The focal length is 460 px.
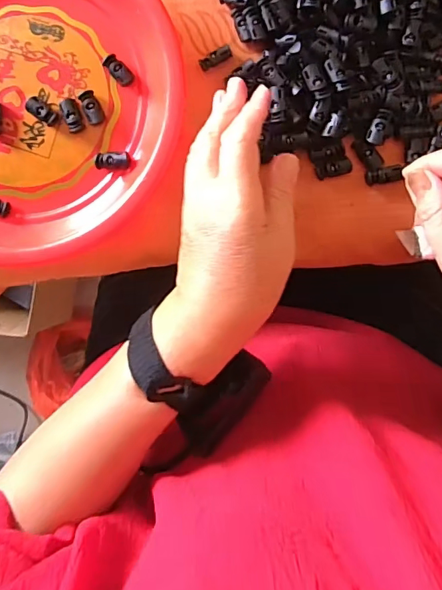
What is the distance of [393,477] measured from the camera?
300 millimetres

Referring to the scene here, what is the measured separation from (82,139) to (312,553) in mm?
292

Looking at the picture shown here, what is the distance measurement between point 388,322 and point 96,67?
1.065 ft

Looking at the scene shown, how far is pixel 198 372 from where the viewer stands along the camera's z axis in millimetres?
298

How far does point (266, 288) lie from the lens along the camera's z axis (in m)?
0.28

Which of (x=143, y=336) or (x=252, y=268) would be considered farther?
(x=143, y=336)

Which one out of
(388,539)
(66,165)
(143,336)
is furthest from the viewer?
(66,165)

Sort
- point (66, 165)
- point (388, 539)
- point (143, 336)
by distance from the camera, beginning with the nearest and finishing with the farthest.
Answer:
point (388, 539) → point (143, 336) → point (66, 165)

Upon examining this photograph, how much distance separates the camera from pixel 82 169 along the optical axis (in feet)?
1.12

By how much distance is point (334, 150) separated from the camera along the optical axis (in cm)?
34.6

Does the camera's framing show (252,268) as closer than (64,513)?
Yes

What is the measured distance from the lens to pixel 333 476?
1.005 feet

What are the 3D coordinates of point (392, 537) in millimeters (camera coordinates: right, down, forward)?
(79, 107, 266)

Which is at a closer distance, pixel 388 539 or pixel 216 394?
pixel 388 539

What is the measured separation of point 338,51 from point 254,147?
0.418 ft

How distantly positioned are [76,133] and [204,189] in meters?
0.13

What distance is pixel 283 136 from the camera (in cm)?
33.7

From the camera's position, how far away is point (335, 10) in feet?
1.00

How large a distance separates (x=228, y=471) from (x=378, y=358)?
154 millimetres

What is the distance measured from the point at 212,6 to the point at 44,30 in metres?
0.14

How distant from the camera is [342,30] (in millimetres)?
313

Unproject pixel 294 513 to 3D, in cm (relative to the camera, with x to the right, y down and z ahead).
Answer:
(3.5, 10.4, 27.8)

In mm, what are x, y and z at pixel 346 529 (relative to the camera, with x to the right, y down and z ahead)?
(60, 108, 274)
